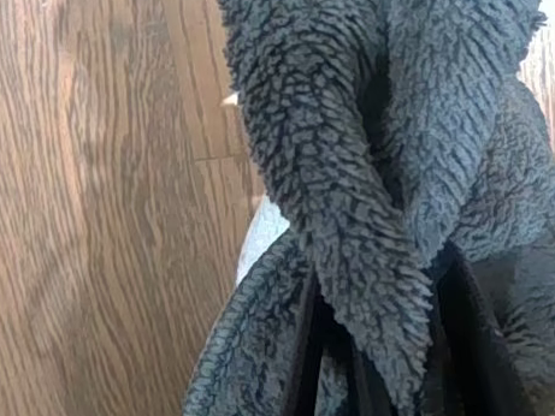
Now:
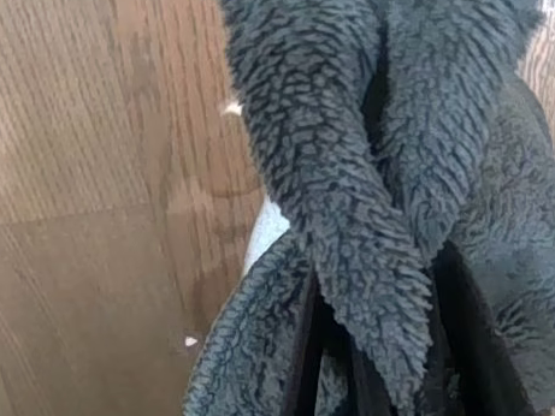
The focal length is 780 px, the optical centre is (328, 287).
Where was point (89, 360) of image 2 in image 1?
out of view
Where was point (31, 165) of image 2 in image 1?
out of view
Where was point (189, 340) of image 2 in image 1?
out of view
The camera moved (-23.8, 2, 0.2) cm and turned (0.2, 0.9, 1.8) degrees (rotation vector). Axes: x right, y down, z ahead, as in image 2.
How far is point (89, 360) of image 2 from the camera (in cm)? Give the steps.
Match in image 1: out of view, so can't triangulate
Depth by eye ≈ 51.9 cm
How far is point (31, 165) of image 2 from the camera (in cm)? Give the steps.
Match in image 1: out of view, so can't triangulate
Depth by eye ≈ 46.6 cm
